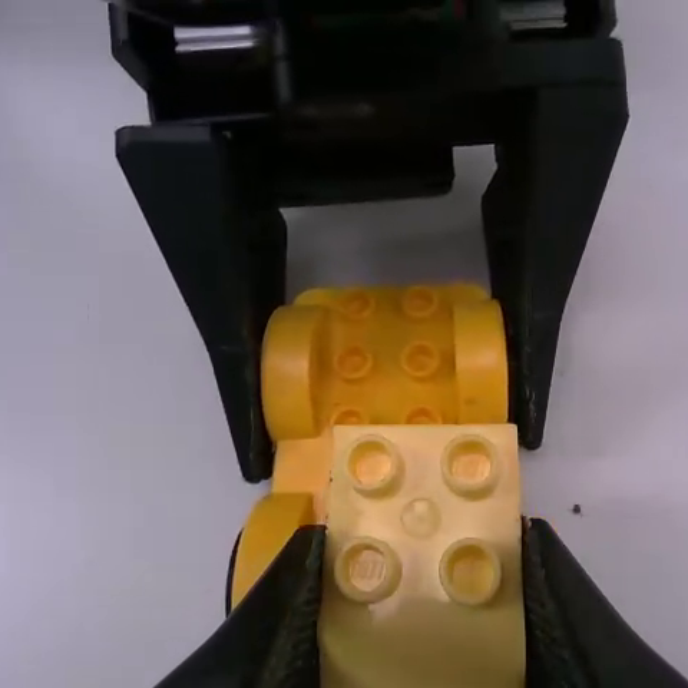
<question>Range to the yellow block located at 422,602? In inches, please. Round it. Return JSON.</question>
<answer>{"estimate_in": 3}</answer>
